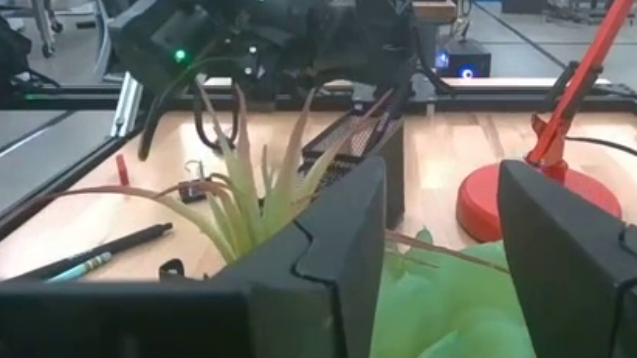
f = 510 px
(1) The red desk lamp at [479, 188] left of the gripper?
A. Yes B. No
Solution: B
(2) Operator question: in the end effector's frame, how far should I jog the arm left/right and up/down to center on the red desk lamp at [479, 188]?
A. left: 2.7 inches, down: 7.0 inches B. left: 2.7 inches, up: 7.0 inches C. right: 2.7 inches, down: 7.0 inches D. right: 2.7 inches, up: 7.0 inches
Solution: C
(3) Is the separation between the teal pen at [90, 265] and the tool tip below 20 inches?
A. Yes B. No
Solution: A
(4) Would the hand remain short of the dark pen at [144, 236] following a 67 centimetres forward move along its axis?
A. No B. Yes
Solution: A
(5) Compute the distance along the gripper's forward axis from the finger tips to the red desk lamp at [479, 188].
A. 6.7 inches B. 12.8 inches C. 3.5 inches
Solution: B
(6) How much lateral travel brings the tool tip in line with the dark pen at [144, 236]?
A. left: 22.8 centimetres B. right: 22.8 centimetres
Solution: A
